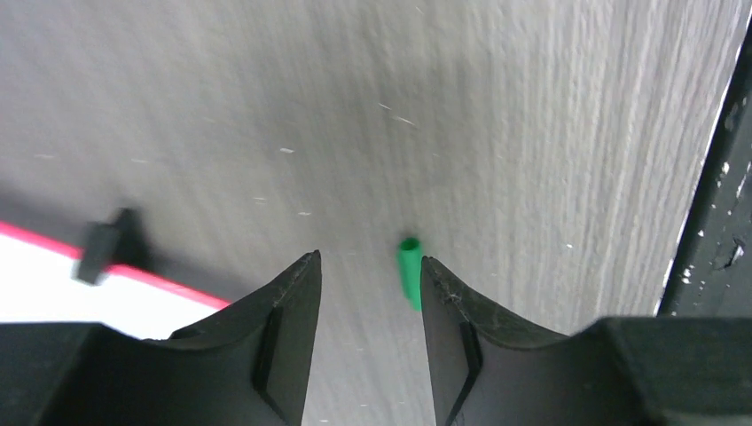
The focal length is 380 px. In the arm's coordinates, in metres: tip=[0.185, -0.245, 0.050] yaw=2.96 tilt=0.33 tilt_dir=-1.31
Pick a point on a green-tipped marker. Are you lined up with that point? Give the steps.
Green-tipped marker: pixel (411, 252)
Spot straight below the gripper: (383, 205)
Gap right in the picture ≈ 0.015 m
Gap up in the picture ≈ -0.023 m
Picture right, in the arm's axes = (cos(yaw), sin(yaw)) = (cos(2.96), sin(2.96)) = (-0.984, 0.181)
Picture up, in the arm's axes = (-sin(yaw), cos(yaw)) = (-0.181, -0.984)
Move = gap right · picture right + gap up · picture up = 0.015 · (-0.984, 0.181) + (-0.023) · (-0.181, -0.984) = (-0.011, 0.025) m
Goal = tip + move = (0.185, -0.245) + (-0.011, 0.025) = (0.174, -0.220) m
Length of the move = √((-0.011)² + 0.025²) = 0.027 m
Lined up (within 0.02 m)? 0.027 ≥ 0.02, so no
